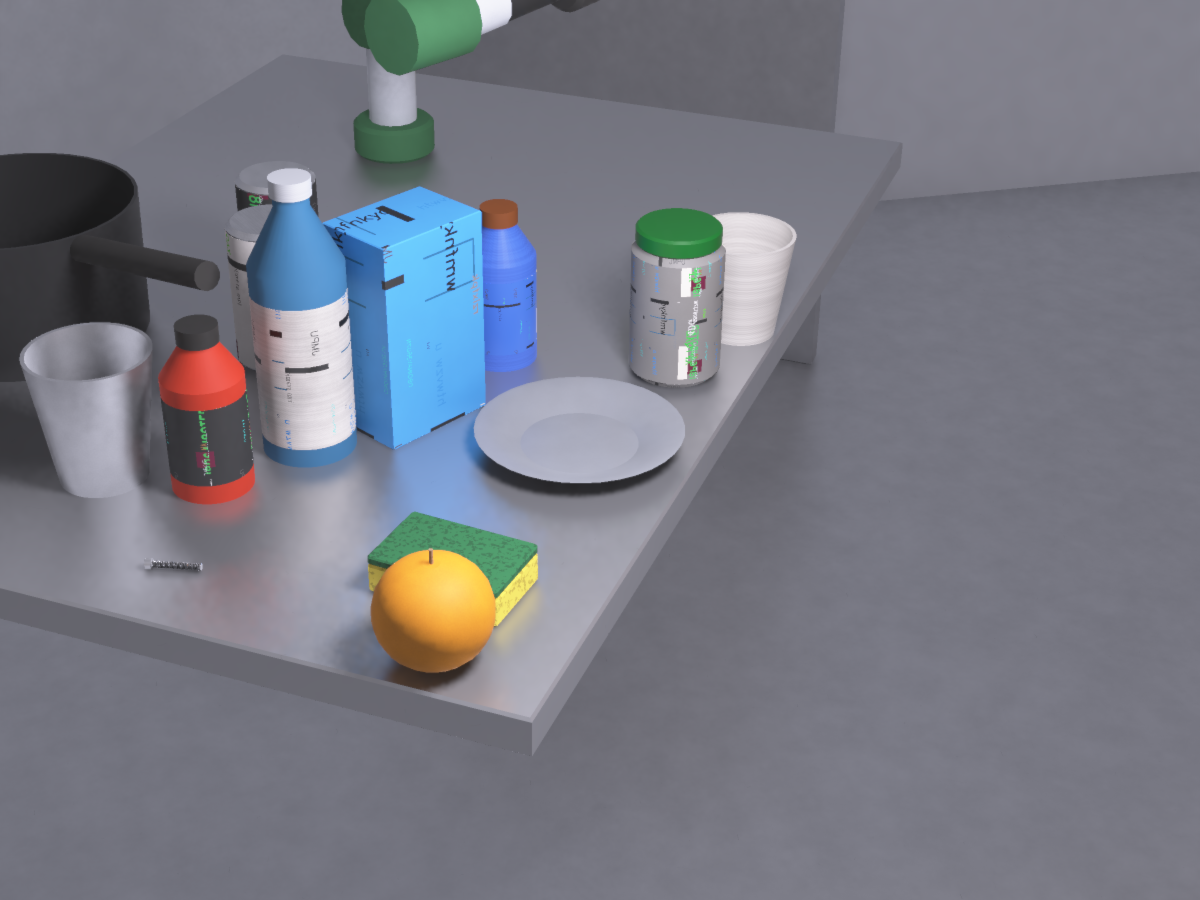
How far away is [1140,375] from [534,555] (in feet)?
7.99

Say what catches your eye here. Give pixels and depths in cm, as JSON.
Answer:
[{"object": "jar", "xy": [676, 297], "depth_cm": 140.7}]

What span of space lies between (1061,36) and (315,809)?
253.4 centimetres

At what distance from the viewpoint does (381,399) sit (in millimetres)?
1352

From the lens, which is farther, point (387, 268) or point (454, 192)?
point (454, 192)

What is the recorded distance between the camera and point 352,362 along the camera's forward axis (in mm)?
1360

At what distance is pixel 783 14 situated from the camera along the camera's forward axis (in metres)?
3.10

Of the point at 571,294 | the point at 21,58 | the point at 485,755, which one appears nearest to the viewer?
the point at 571,294

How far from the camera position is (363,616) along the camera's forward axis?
1.19m

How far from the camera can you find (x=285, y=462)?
4.412 feet

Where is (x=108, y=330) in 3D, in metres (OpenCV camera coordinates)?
(-0.354, -0.086, 1.318)

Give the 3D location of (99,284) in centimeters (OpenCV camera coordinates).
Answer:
(-39.6, -13.1, 144.8)

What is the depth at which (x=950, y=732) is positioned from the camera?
8.215 ft

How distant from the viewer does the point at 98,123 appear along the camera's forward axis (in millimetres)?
3567

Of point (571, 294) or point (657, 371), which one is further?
point (571, 294)

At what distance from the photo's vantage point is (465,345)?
1383mm

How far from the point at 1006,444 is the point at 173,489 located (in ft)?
6.95

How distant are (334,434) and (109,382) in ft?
0.56
